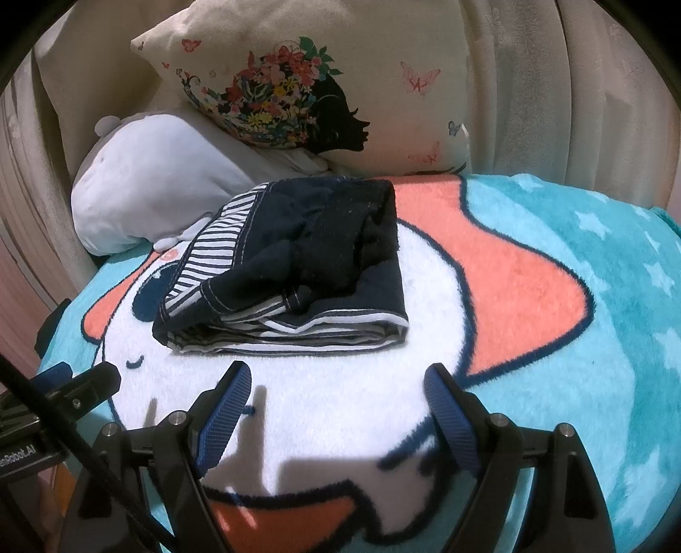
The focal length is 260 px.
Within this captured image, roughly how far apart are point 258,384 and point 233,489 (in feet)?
0.198

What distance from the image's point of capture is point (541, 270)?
5.88 inches

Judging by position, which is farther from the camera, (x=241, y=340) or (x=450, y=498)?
(x=241, y=340)

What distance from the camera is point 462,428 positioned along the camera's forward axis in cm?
7.2

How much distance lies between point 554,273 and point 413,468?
0.167 metres

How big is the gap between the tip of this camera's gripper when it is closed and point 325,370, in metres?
0.008

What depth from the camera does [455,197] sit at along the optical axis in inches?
8.81

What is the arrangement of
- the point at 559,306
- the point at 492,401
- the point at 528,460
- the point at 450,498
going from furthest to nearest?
the point at 559,306 → the point at 492,401 → the point at 450,498 → the point at 528,460

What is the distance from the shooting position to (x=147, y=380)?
0.472 feet

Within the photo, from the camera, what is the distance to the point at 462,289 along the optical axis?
15.4 cm

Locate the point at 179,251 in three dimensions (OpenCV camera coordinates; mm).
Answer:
(-187, -50, 270)

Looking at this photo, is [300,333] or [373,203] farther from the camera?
[373,203]

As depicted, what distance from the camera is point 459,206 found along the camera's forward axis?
8.40 inches

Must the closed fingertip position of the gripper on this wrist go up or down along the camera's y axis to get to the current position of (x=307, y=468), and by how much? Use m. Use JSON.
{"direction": "down", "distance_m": 0.040}

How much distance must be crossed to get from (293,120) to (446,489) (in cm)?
30.2

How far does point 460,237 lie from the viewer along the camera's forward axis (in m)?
0.187

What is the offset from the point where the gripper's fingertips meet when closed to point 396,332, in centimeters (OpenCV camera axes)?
(3.0, -1.6, 0.3)

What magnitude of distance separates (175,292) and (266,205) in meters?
0.084

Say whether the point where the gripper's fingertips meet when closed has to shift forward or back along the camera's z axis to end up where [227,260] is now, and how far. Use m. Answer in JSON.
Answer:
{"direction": "forward", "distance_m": 0.024}

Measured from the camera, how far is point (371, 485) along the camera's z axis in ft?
0.282

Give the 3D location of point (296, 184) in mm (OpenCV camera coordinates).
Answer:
(-29, -80, 179)

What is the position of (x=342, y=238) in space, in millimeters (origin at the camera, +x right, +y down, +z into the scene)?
(3, -28, 132)

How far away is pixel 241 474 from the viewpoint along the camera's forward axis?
0.096 metres

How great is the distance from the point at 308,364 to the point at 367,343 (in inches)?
1.31

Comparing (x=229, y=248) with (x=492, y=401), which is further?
(x=229, y=248)

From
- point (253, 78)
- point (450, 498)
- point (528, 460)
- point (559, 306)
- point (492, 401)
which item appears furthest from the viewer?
point (253, 78)

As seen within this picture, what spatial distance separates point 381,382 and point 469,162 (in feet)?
0.967
